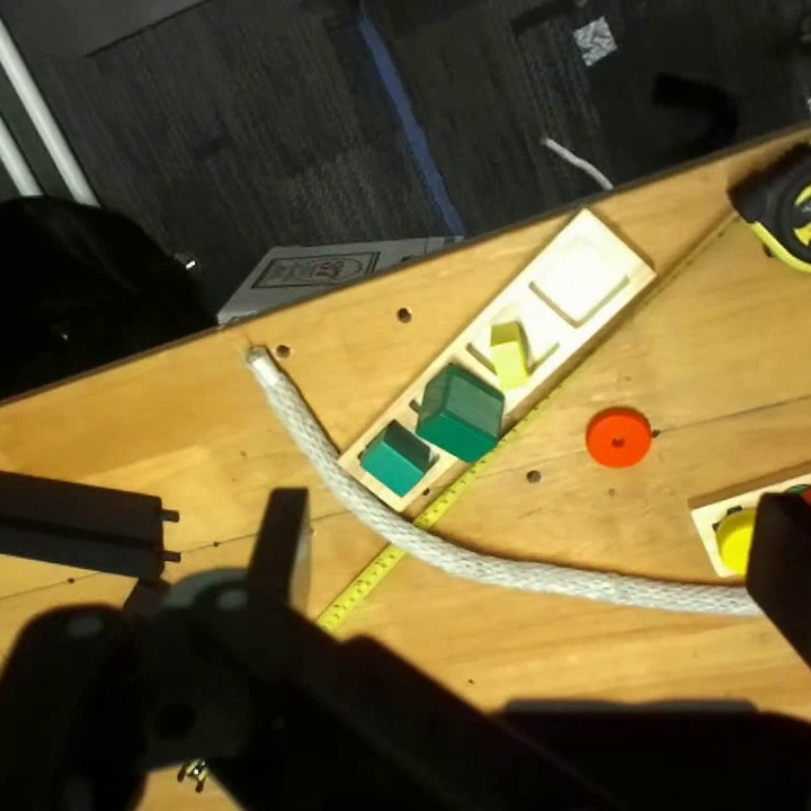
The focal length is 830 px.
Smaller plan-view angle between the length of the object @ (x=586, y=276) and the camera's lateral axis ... 49 deg
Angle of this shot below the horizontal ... 62 deg
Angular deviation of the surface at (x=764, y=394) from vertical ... 90 deg
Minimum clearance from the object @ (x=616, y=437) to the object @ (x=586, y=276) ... 3.4 centimetres
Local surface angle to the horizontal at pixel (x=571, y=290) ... 7 deg
